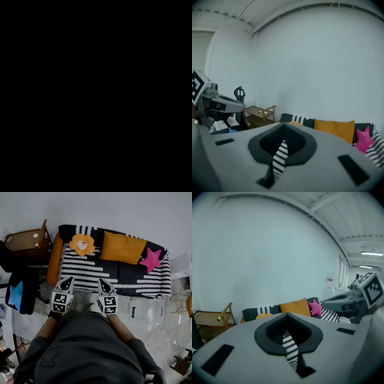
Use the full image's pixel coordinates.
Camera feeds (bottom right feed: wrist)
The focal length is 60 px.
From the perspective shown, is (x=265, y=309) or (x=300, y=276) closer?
(x=265, y=309)

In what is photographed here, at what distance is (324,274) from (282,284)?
1239mm

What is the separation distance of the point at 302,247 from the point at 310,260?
292mm

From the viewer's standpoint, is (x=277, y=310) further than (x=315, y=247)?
No

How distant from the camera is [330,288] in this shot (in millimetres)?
1363

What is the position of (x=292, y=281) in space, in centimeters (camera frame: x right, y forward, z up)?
(6.6, 93.7, 11.6)

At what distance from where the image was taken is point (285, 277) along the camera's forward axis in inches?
34.33

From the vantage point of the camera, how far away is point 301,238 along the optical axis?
2.753 feet

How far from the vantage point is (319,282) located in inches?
52.32

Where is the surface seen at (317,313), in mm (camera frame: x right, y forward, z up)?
(583, 1020, -512)

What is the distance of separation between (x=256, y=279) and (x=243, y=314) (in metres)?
0.52

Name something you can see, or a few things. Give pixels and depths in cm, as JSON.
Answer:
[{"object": "star", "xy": [315, 308], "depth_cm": 104.0}, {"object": "rectangular pillow", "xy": [296, 307], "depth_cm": 85.9}]

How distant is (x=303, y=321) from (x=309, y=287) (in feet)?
3.85

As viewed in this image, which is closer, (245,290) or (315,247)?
(245,290)

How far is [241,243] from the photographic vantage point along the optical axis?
476 mm

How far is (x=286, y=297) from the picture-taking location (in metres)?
0.96

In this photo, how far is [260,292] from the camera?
741 mm

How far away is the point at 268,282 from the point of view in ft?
2.51
